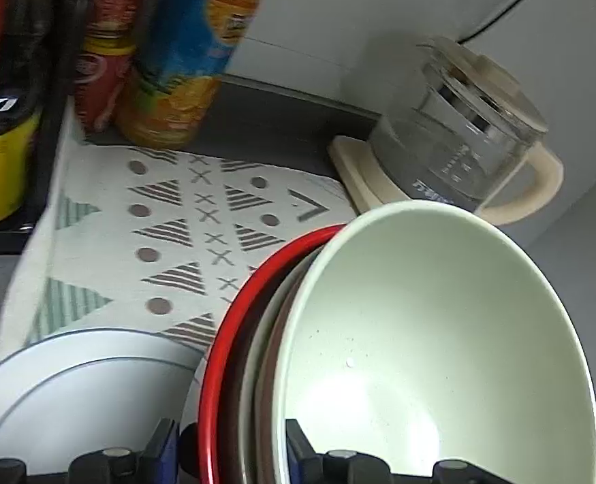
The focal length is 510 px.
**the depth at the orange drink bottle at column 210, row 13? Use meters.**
about 0.372 m

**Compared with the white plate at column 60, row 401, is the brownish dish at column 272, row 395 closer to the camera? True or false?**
true

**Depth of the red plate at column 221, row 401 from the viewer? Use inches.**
about 4.9 in

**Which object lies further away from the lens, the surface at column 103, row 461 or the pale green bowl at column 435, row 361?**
the pale green bowl at column 435, row 361

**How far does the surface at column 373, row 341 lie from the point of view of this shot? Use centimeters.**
about 20.8 cm

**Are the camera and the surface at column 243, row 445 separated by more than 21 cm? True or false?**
false

